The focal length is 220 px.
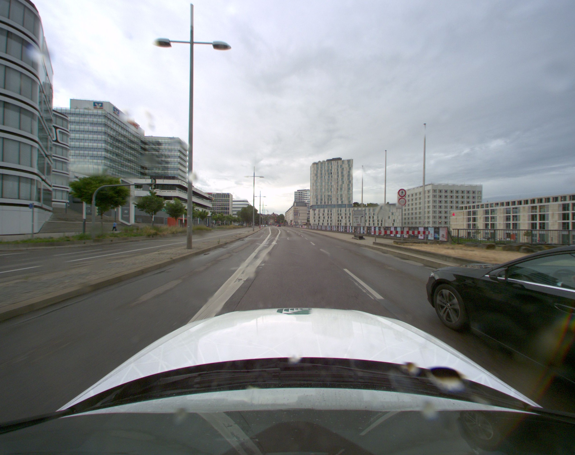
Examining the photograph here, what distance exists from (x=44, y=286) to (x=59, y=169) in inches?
2811

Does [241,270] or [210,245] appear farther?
[210,245]

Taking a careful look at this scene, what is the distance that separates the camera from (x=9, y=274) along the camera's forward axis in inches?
274

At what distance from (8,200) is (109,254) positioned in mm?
20981

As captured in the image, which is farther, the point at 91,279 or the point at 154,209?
the point at 154,209

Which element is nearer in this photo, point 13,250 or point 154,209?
point 13,250

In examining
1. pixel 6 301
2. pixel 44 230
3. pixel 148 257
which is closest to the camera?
pixel 6 301

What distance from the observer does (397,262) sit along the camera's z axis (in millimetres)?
8414

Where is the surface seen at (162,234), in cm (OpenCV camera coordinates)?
(-1816, 121, 3020)

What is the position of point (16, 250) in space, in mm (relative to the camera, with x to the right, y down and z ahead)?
(-18160, 1548, 14229)

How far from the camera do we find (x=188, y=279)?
19.9 ft

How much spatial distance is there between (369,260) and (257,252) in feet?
20.0

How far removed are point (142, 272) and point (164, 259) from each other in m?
1.68

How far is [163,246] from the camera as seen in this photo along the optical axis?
16336mm

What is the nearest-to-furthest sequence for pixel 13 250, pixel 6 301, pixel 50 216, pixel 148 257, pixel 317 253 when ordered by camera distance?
pixel 6 301 < pixel 148 257 < pixel 317 253 < pixel 13 250 < pixel 50 216

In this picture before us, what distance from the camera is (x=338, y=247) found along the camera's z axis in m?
14.3

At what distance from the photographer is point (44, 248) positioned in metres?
15.2

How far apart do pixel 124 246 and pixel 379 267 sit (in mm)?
18065

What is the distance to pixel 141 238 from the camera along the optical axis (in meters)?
25.4

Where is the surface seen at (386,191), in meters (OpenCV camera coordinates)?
(9.78, -3.54, 22.26)

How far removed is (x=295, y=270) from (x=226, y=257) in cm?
423

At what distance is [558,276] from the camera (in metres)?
2.03

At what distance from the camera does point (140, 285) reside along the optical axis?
224 inches
